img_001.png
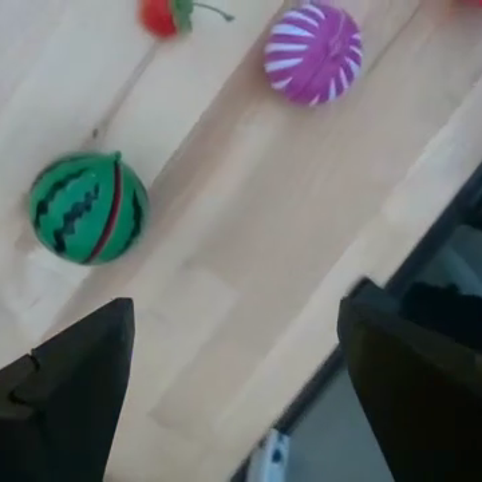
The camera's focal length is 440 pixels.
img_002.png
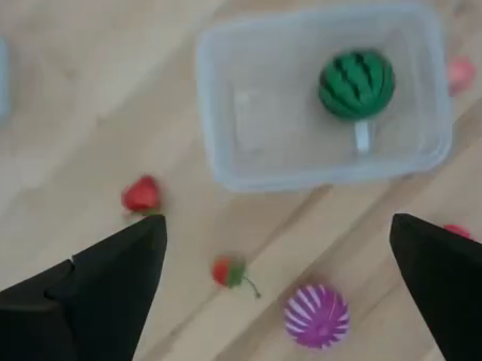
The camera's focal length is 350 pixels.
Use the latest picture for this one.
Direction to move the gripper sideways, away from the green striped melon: left.
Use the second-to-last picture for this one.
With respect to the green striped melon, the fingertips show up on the right side of the frame.
